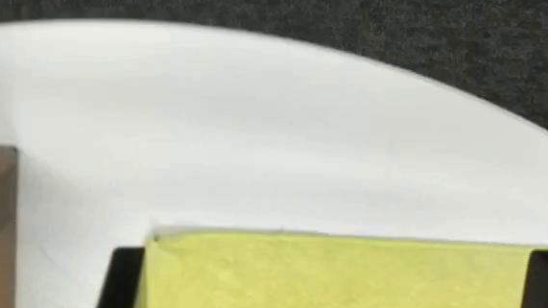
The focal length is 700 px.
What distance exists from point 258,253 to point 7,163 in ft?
0.615

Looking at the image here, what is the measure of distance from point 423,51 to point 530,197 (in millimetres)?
817

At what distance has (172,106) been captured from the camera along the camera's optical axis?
483mm

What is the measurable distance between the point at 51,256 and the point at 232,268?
134 mm

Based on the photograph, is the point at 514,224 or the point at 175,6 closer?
the point at 514,224

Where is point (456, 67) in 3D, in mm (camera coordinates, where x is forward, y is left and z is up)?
(1306, -323, 154)

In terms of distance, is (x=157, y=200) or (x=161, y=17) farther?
(x=161, y=17)

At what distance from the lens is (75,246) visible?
504mm

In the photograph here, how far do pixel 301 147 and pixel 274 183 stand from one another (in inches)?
1.28

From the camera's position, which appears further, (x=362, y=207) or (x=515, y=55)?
(x=515, y=55)

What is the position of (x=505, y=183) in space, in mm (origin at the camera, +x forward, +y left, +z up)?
(506, -159, -21)

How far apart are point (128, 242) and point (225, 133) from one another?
0.355 ft

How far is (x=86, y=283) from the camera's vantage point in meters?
0.510

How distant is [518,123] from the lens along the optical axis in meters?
0.495

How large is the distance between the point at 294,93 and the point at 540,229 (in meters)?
0.201

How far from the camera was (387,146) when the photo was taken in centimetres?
49.4

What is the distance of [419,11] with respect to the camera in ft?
4.189

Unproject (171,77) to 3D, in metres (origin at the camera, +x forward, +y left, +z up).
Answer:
(0.478, 0.071, 0.052)

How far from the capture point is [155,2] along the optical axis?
1229 millimetres

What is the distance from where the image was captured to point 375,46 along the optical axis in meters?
1.285

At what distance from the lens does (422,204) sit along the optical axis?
0.506 meters
